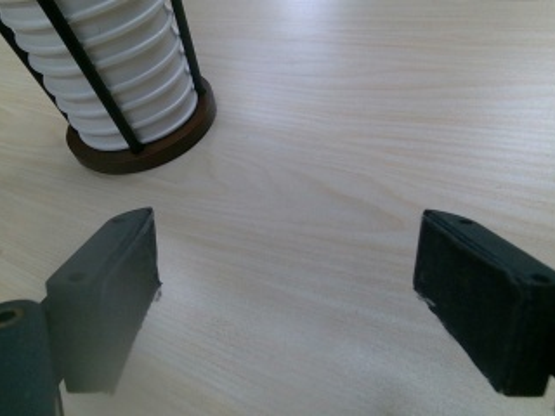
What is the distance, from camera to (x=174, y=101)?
0.743ft

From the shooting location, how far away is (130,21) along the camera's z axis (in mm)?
184

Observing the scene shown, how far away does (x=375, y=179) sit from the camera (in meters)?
0.204

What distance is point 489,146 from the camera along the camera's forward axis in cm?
20.8

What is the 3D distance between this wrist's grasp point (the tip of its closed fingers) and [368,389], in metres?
0.073

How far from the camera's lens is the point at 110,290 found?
0.068 m

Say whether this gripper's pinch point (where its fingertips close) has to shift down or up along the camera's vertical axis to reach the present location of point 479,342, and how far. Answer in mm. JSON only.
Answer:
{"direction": "down", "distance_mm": 21}

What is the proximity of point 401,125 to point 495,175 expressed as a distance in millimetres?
59

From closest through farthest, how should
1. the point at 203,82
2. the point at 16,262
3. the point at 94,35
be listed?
the point at 94,35, the point at 16,262, the point at 203,82

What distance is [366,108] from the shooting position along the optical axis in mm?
244

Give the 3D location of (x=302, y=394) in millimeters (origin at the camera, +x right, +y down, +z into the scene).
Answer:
(9, 69, 141)

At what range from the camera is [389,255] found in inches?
6.85

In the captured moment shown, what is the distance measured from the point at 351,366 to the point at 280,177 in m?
0.107

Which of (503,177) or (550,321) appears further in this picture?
(503,177)

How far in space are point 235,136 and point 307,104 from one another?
2.12 inches

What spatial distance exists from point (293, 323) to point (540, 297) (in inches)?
4.12

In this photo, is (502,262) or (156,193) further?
(156,193)

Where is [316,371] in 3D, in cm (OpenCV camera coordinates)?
(1.5, 6.3, 14.5)

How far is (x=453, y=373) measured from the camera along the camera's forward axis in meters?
0.140

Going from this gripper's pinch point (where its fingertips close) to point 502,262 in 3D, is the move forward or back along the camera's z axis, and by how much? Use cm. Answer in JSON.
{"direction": "back", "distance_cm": 3.9}

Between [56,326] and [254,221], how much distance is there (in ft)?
0.447

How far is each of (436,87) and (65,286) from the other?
0.248 m

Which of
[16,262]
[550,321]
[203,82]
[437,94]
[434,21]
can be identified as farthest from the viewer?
[434,21]

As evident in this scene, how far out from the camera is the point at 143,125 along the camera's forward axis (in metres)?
0.219

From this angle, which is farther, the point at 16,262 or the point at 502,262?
the point at 16,262

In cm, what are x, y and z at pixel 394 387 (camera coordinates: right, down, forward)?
(4.2, 6.5, 13.9)

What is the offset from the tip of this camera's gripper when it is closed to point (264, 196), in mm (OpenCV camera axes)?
(-9, -13, 94)
